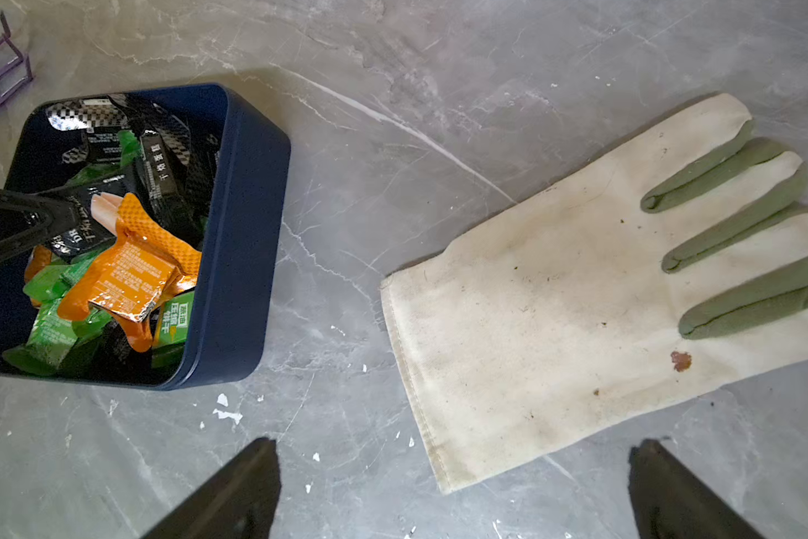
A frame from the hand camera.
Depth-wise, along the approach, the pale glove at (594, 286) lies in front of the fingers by 12.7cm.
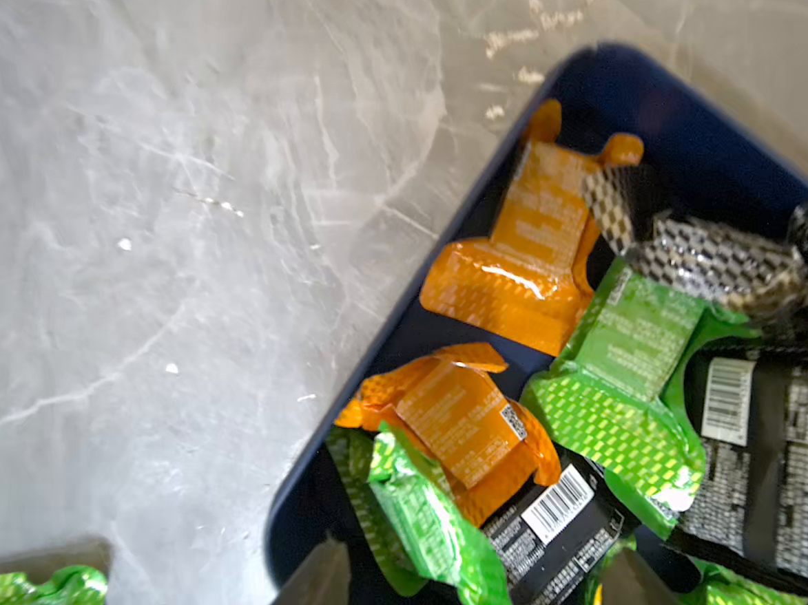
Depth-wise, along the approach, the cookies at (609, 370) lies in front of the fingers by 8.1cm.
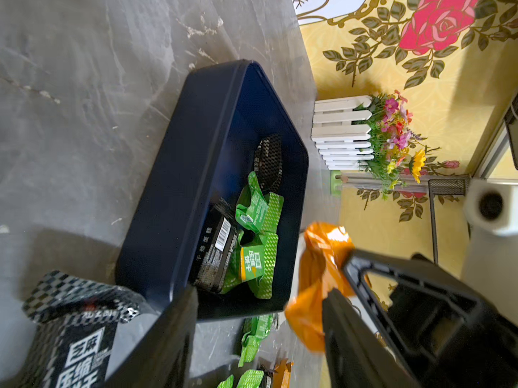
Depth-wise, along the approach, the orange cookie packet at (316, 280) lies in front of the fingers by 5.6cm.
